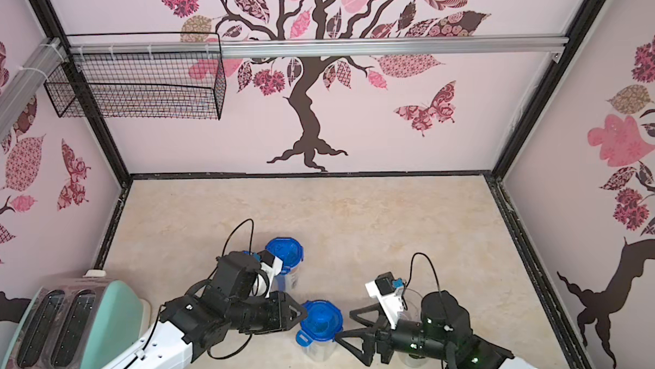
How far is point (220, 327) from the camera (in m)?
0.57
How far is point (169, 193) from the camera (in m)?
1.20
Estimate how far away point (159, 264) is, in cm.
103.6
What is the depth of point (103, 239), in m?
1.15
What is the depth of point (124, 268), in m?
1.03
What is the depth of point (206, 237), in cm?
109.7
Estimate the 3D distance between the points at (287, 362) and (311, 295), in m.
0.17
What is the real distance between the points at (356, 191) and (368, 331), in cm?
59.7
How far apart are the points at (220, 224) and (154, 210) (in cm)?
21.0
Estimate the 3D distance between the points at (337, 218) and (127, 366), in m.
0.75
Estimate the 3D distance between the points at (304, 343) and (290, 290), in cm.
20.8
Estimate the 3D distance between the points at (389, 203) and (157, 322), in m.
0.81
